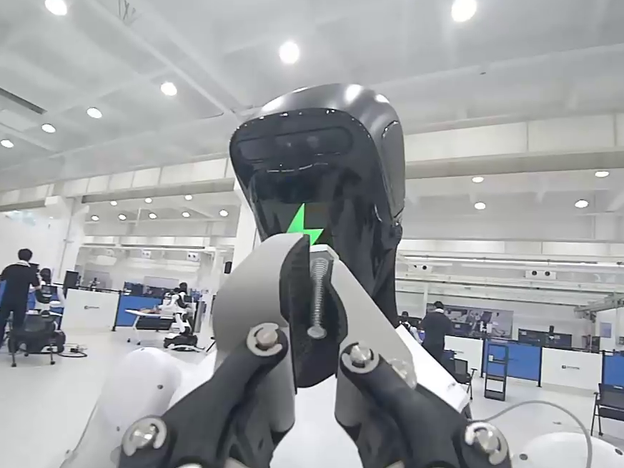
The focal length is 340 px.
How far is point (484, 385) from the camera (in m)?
6.086
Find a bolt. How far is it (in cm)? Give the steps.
Pixel: (321, 266)
Edges: (316, 339), (319, 258)
Size in pixels = √((319 − 316)² + (339 − 258)²) = 81 px
Actual size ≈ 3.0 cm
Depth = focal length × actual size / size in pixels = 340 × 3.0 / 81 = 12.6 cm
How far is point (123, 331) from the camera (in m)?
6.707
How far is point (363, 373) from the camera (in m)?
0.084
